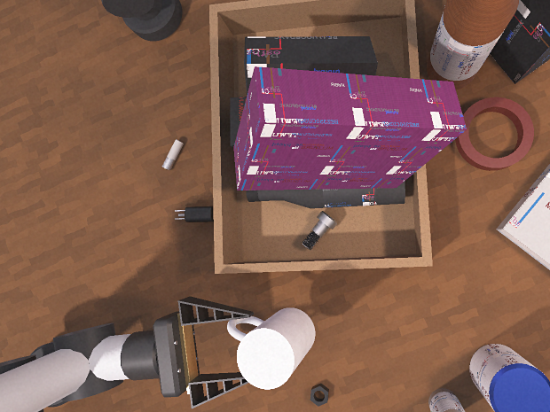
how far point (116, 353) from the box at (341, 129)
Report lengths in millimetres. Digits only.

399

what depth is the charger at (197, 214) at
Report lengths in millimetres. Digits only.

678

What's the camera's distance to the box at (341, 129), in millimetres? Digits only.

408

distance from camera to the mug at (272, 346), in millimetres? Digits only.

468

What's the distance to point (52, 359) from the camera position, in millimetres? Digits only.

543

